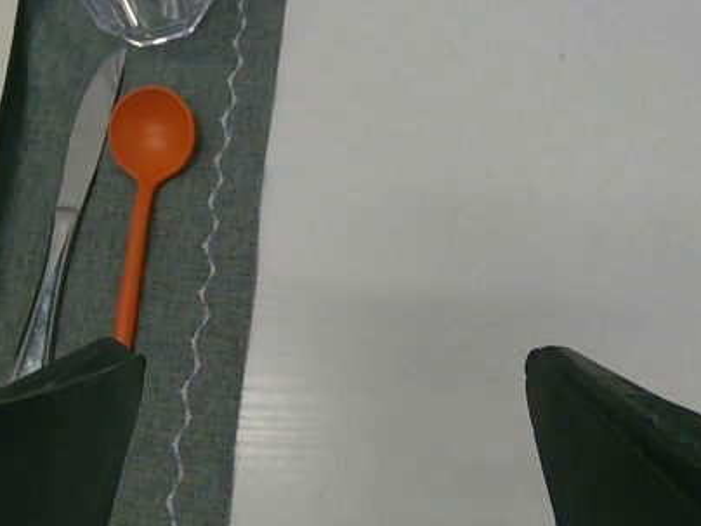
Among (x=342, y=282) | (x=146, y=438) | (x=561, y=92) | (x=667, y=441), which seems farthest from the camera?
(x=561, y=92)

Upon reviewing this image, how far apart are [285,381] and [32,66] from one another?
202 mm

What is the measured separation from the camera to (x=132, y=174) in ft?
1.043

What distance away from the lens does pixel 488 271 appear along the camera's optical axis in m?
0.320

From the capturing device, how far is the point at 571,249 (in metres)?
0.327

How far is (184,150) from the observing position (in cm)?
32.0

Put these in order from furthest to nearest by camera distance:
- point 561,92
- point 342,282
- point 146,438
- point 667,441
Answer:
1. point 561,92
2. point 342,282
3. point 146,438
4. point 667,441

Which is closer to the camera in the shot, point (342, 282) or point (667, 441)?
point (667, 441)

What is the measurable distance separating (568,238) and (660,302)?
52 millimetres

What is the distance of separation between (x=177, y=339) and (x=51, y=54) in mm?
162

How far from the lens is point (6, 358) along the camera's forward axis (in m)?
0.293

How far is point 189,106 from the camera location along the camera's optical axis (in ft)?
1.105

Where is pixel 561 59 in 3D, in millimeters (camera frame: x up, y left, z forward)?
(107, -111, 361)

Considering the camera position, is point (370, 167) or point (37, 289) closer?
point (37, 289)

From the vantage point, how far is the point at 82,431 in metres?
0.115

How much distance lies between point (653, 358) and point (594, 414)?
0.223 meters

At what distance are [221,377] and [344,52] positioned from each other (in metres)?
0.177

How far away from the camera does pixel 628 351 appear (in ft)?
1.024

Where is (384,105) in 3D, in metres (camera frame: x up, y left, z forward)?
(0.080, -0.017, 0.346)

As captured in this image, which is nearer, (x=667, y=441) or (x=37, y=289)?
(x=667, y=441)

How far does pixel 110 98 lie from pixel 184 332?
0.411 feet

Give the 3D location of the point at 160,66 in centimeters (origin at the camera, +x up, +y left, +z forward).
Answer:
(9.9, 9.6, 34.3)

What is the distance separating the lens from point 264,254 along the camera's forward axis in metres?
0.316
